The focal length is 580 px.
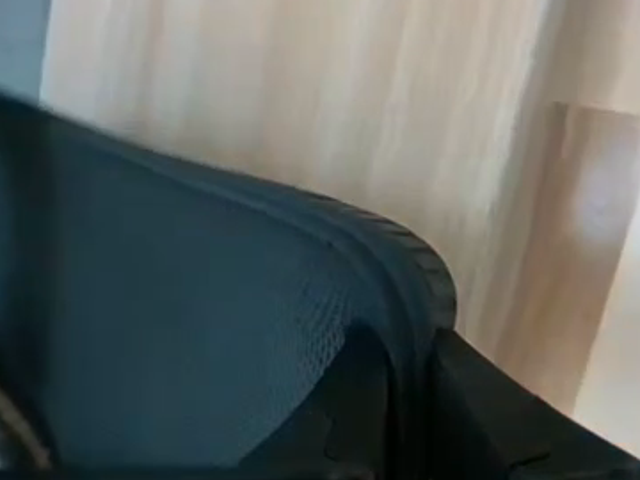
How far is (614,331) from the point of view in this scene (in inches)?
6.54

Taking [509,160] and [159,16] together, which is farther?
[159,16]

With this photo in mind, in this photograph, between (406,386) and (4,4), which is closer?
(406,386)

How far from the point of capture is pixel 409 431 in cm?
9.1

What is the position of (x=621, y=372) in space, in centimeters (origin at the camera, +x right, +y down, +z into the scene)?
(9.0, 4.0, 16.4)

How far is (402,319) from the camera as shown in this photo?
99mm

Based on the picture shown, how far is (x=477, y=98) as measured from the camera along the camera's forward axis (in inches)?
5.74

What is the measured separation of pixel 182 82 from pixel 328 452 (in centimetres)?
17.5

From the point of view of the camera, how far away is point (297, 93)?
0.593 feet

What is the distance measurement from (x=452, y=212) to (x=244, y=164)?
76 mm

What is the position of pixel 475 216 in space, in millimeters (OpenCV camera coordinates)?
(40, -6, 145)

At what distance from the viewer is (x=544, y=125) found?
178 millimetres

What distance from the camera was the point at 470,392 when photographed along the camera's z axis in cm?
7.6

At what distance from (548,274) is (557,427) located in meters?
0.121

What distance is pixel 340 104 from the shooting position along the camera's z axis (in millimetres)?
172

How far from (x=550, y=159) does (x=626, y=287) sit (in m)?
0.045

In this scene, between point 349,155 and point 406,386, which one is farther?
point 349,155

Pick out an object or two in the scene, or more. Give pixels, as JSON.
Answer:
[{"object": "black slide", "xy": [139, 269]}]
